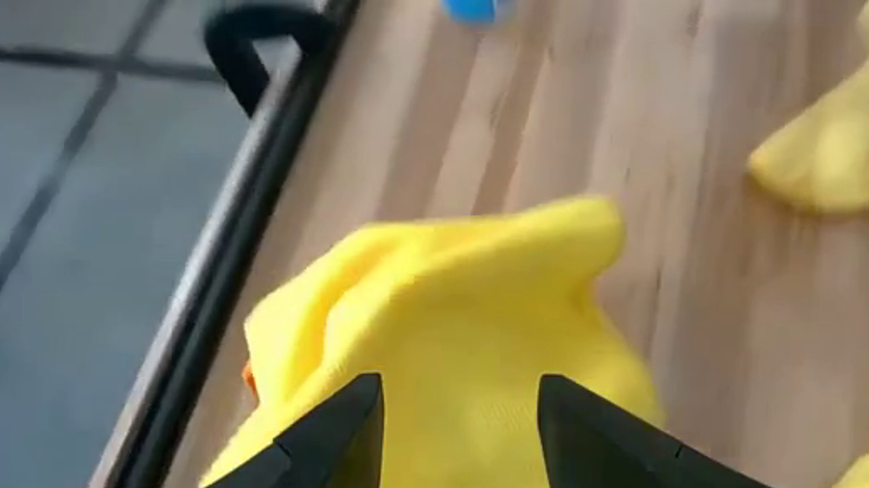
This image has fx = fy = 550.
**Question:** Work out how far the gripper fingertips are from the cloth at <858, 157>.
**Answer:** 28.3 centimetres.

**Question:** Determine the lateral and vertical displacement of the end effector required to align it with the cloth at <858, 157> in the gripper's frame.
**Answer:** Right: 21.1 centimetres and up: 3.4 centimetres.

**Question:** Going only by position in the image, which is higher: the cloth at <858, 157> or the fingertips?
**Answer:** The cloth at <858, 157>.

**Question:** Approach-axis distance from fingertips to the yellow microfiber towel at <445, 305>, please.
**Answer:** 10.2 centimetres.

